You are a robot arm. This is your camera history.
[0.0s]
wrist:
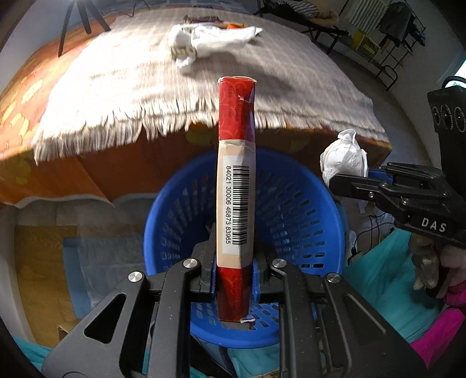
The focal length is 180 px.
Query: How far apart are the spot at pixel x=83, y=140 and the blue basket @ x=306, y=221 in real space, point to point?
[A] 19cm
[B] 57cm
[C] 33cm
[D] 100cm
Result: C
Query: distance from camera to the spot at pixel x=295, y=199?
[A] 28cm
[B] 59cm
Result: A
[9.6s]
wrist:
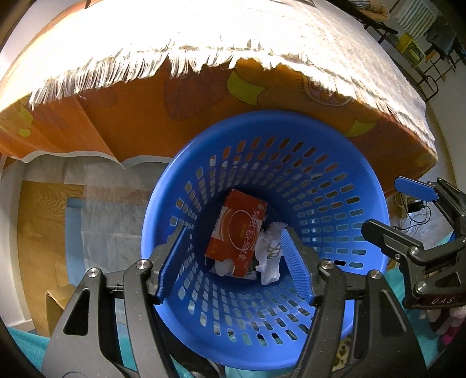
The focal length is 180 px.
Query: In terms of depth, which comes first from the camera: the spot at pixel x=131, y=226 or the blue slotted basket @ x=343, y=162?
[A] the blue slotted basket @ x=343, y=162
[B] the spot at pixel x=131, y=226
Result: A
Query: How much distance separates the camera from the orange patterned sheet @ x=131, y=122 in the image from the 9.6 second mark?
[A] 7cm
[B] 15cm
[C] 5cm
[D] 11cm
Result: B
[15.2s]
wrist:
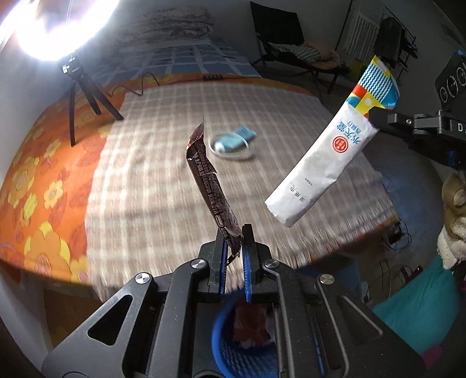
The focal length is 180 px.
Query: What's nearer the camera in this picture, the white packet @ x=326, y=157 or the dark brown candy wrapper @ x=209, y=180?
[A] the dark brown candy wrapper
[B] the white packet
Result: A
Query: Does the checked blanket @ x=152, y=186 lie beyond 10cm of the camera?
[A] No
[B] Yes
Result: B
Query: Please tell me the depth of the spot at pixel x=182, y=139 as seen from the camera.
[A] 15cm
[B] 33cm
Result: B
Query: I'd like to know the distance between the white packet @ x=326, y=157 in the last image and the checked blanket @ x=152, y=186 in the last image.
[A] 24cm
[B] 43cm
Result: A
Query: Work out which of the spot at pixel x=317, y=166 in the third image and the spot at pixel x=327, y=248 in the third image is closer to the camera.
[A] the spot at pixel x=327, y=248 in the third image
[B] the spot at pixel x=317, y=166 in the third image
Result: B
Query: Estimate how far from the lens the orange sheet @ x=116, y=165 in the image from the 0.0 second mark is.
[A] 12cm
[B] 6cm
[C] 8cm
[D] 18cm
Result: D
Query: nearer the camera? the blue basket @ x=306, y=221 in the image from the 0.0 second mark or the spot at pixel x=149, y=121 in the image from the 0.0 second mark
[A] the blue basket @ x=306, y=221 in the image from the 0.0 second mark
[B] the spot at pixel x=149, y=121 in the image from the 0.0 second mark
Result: B
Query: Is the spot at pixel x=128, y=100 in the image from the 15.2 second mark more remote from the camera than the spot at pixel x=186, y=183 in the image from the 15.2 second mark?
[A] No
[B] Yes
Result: B
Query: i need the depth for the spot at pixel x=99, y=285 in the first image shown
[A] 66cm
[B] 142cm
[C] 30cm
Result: C
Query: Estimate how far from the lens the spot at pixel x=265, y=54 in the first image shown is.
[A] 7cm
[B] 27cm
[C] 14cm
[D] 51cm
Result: B
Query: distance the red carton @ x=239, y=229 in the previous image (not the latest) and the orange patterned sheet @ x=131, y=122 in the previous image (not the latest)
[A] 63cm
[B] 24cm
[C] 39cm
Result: B
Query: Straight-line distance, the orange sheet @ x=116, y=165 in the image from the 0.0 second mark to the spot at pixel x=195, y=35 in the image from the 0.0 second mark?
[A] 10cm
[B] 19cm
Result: B
